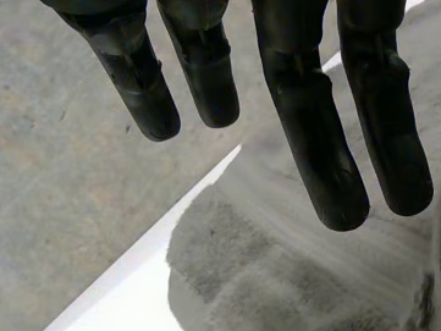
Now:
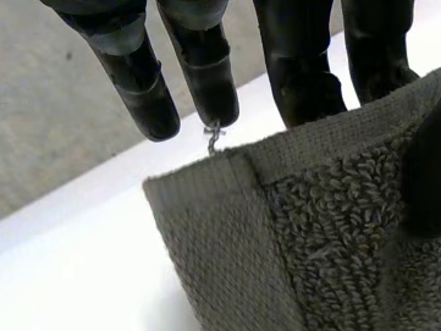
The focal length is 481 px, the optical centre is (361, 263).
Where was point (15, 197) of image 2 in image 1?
[110, 251]
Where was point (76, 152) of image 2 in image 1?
[148, 204]
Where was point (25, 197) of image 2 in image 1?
[117, 250]
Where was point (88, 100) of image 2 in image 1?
[149, 160]
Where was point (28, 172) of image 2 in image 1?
[116, 229]
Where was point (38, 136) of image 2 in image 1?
[117, 198]
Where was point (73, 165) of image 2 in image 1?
[148, 215]
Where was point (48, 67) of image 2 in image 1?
[114, 141]
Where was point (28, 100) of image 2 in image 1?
[105, 171]
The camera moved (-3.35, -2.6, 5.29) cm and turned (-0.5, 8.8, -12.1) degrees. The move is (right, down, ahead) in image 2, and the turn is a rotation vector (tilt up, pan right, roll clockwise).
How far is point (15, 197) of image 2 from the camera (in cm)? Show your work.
In image 1: (110, 251)
Lens distortion: too large to triangulate
Depth ≈ 47.4 cm
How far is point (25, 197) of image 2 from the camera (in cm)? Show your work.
In image 1: (117, 250)
Lens distortion: too large to triangulate
Depth ≈ 47.9 cm
